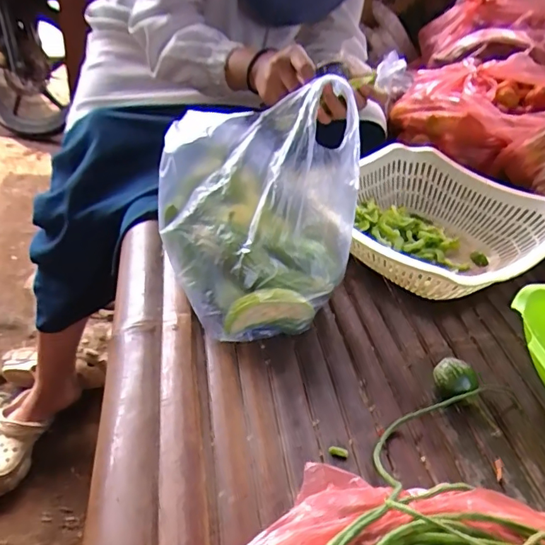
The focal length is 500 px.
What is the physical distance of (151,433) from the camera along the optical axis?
1.392 feet

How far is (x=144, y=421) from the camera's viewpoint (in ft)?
1.42

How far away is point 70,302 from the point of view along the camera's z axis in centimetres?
90.1

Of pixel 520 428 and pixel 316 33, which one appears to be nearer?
pixel 520 428

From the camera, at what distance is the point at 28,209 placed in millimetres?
1524

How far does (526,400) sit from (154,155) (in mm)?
591

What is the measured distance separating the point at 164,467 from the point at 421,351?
0.971 feet

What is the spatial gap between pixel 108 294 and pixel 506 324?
64.5 cm

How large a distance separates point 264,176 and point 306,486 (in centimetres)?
28.3

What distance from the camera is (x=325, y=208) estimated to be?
0.51m

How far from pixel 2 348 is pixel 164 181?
3.026 feet

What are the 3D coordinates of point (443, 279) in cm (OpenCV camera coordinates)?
(17.8, 0.8, 51.6)

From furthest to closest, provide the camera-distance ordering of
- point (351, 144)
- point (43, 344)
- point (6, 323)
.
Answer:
point (6, 323) > point (43, 344) > point (351, 144)

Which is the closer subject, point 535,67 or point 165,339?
point 165,339

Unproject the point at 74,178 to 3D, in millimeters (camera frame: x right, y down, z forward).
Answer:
(-325, -155, 814)

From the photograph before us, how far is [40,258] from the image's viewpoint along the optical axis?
865mm

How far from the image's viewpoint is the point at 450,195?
0.78 metres

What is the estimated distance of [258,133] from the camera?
48.9 centimetres

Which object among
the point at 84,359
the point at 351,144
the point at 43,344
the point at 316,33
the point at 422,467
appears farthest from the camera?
the point at 84,359

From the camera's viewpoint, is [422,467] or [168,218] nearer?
[422,467]

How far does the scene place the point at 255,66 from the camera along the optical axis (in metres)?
0.66

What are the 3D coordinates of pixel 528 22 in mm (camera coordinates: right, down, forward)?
(506, -494, 980)

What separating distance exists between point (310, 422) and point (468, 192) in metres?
0.48
